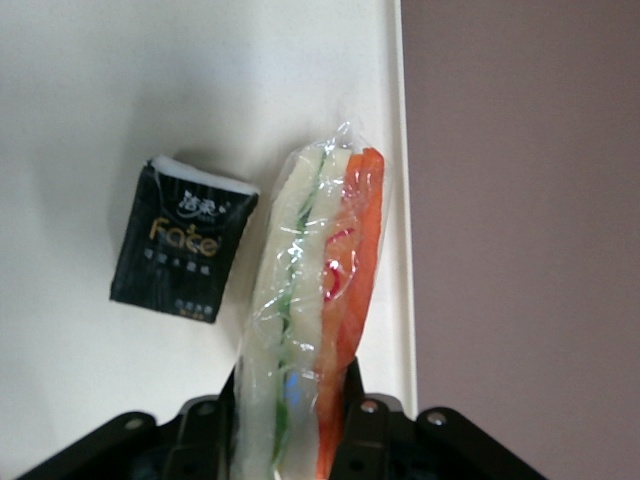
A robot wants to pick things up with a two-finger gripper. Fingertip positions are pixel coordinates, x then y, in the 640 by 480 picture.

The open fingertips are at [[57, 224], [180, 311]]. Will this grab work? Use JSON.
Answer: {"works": false, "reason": "finger_hits_object"}

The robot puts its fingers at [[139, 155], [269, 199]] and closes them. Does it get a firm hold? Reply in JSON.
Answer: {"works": true}

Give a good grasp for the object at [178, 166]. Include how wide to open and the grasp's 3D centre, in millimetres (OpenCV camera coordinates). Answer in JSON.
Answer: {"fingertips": [[114, 215], [255, 255]], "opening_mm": 75, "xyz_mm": [-73, -2, 205]}

